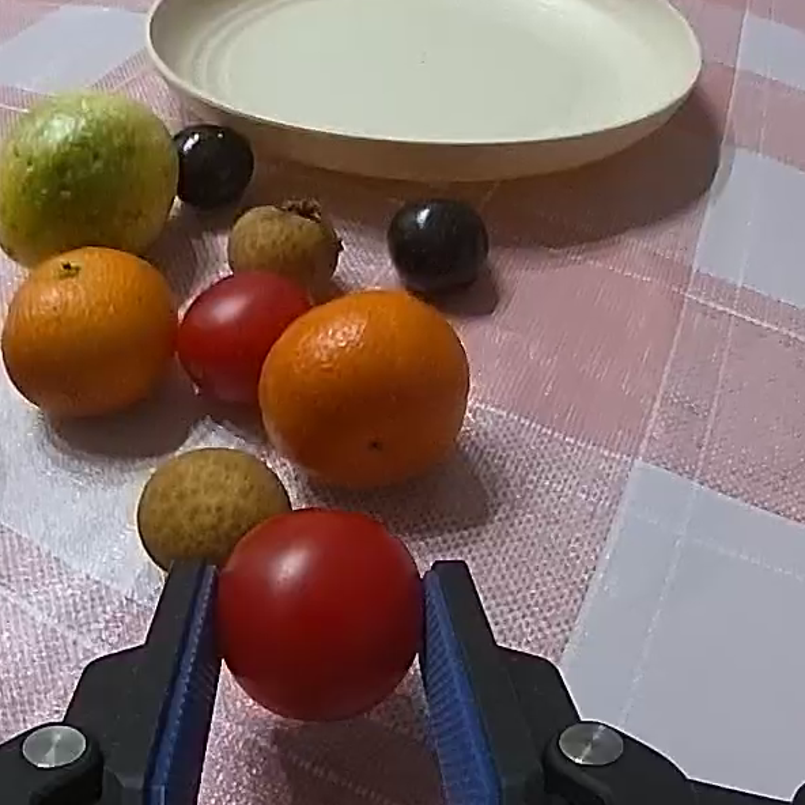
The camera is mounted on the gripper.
1. Robot gripper fingers open to 5 centimetres: is the red tomato seen at (318,596) too wide to fit between them?
No.
2. quick depth q: does the plate seen at (386,49) need to go farther from the cam or closer to the cam to get to the red tomato seen at (318,596)?
Closer.
